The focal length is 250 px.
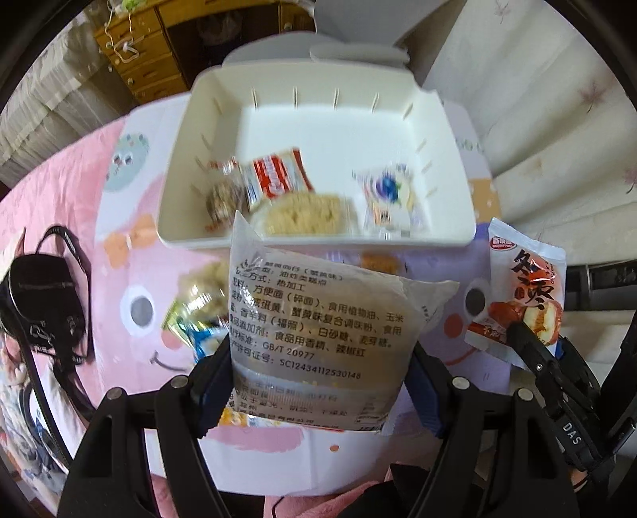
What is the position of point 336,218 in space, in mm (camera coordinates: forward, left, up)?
(264, -20, 57)

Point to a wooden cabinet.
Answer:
(147, 59)

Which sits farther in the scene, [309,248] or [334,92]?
[334,92]

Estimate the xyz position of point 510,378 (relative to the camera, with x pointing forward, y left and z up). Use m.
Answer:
(0.290, -0.330, -0.183)

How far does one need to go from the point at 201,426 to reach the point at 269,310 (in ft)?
0.168

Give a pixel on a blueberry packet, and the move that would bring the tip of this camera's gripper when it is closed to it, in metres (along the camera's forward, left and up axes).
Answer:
(388, 196), offset (0.132, -0.081, 0.119)

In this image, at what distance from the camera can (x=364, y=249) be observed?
0.827 ft

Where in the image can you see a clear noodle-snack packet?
[319,331]

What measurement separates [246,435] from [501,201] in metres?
0.524

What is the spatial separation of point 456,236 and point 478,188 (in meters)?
0.167

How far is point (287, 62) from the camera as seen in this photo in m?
0.227

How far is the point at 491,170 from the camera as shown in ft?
1.097

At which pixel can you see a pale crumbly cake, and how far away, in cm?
[302,214], 26.0 cm

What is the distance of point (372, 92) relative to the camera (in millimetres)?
282

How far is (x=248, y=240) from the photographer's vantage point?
9.8 centimetres

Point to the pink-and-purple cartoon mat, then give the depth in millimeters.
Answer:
(131, 246), 274 millimeters

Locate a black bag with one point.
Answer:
[43,303]

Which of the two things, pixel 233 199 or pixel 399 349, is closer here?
pixel 399 349

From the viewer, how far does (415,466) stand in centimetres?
26.2

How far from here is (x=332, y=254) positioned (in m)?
0.287

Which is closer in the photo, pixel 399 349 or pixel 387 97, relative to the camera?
pixel 399 349

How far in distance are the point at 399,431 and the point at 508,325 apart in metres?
0.224

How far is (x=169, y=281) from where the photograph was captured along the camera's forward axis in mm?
273
